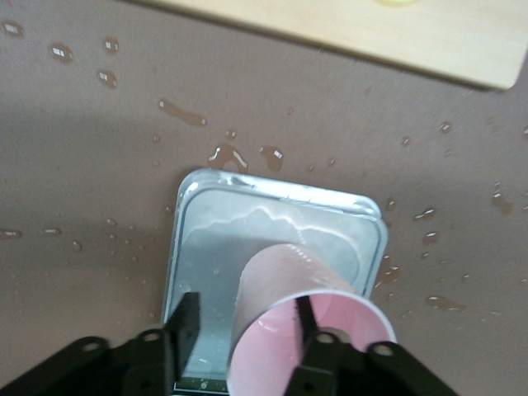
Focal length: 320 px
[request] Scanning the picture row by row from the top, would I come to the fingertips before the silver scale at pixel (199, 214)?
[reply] no
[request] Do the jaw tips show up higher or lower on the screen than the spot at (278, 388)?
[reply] higher
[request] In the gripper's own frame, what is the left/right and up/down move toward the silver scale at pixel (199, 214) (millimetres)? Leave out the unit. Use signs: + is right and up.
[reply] -32, 50
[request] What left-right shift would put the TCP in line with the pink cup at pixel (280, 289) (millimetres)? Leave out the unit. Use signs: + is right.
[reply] 17
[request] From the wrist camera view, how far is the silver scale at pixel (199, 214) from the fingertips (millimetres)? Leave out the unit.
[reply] 73
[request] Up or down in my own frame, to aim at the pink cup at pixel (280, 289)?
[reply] up
